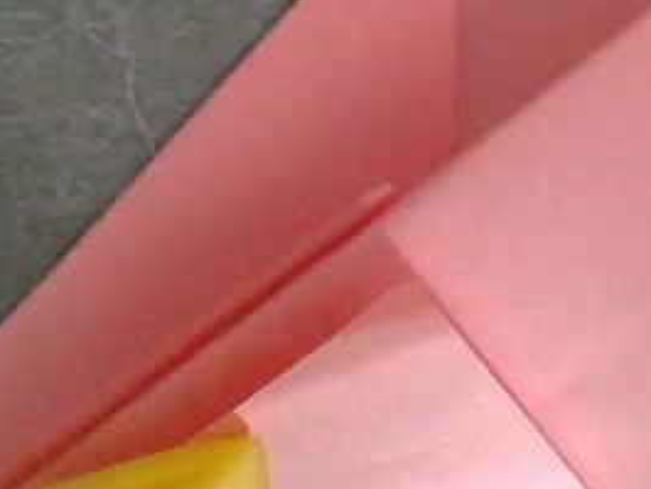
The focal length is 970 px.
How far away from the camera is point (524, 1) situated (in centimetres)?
13.4

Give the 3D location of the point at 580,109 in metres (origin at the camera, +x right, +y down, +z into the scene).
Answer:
(0.026, -0.014, 0.097)

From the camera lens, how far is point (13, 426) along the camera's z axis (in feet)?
0.378

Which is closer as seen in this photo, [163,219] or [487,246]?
[487,246]

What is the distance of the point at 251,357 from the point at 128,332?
0.014 metres

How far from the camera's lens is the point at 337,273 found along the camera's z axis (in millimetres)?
118

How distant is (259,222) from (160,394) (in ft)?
0.075

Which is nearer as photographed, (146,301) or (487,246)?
(487,246)

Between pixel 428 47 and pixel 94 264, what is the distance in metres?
0.050

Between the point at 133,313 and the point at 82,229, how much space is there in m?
0.011

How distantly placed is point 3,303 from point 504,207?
0.057 m

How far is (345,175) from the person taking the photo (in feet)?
0.413

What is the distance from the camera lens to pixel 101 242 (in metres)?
0.117

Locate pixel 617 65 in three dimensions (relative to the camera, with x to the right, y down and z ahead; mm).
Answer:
(30, -18, 96)

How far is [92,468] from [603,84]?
71 millimetres

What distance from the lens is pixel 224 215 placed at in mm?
121

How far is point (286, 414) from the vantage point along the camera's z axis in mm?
123

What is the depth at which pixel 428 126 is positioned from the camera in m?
0.129

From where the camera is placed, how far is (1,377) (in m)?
0.115

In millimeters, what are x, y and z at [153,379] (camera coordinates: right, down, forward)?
(-19, 15, 120)
